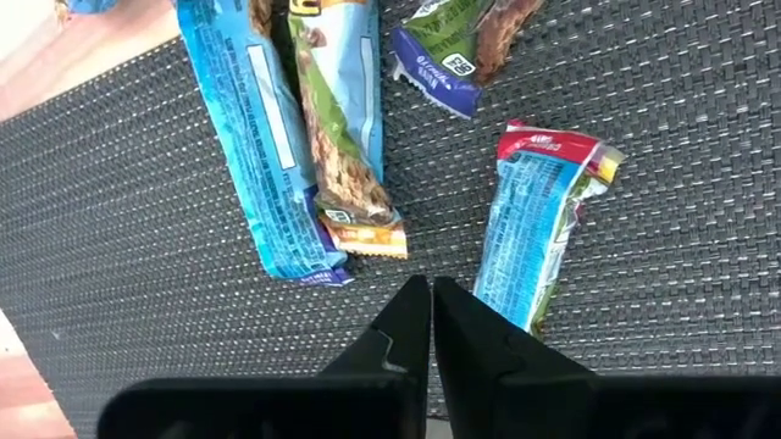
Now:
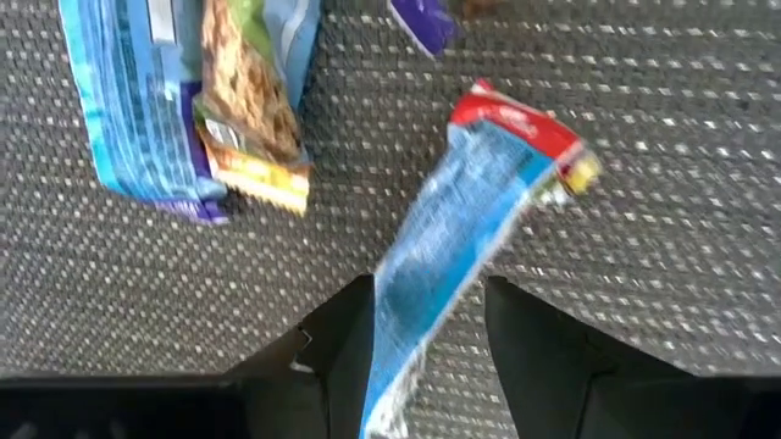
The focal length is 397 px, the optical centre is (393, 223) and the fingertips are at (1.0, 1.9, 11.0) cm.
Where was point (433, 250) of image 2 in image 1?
[510, 257]
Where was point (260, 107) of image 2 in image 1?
[360, 191]
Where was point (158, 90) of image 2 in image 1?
[290, 199]
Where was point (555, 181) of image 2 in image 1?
[589, 178]
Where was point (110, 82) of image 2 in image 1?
[263, 203]
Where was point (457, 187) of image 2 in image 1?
[513, 205]
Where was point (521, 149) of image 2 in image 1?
[553, 163]
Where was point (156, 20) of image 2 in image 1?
[282, 155]
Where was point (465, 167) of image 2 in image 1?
[515, 189]
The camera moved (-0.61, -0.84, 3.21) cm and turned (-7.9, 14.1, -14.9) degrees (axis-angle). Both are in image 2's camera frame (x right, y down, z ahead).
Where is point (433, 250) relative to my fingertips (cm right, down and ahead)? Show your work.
In image 1: (510, 257)
Lens distortion: small
Without the rotation = (510, 257) rotated by (7.9, -14.1, 14.9) degrees = (405, 218)
Parallax in y = 218 - 250 = -32 px
Pixels from centre = 218 - 223 = -5 px
Depth = (focal length · move down - pixels from centre · move ahead) / parallax = (397 · (-0.84) - (-5) · 3.21) / (-32) = (-333.48 - (-16.05)) / (-32) = -317.43 / (-32) = 9.9 cm
Right of the camera = (x - centre x) · depth / focal length = (433 - 393) · 9.9 / 397 = 1.0 cm
Down from the camera = (y - centre y) · depth / focal length = (250 - 223) · 9.9 / 397 = 0.7 cm
From the fingertips = (right, down, depth) - fingertips = (1.0, 0.7, 9.9) - (1.0, 1.9, 11.0) = (0.0, -1.2, -1.1) cm
Is that point where the fingertips would close? maybe
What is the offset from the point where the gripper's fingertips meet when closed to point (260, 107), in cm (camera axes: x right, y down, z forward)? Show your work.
In image 1: (360, 191)
Lens distortion: small, but the parallax is too slight for a reliable depth
Estimated depth ≈ 9.8 cm
Right of the camera = (x - centre x) · depth / focal length = (260 - 393) · 9.8 / 397 = -3.3 cm
Down from the camera = (y - centre y) · depth / focal length = (107 - 223) · 9.8 / 397 = -2.9 cm
From the fingertips = (right, down, depth) - fingertips = (-3.3, -2.9, 9.8) - (1.0, 1.9, 11.0) = (-4.3, -4.8, -1.2) cm
Is that point where the fingertips would close? no
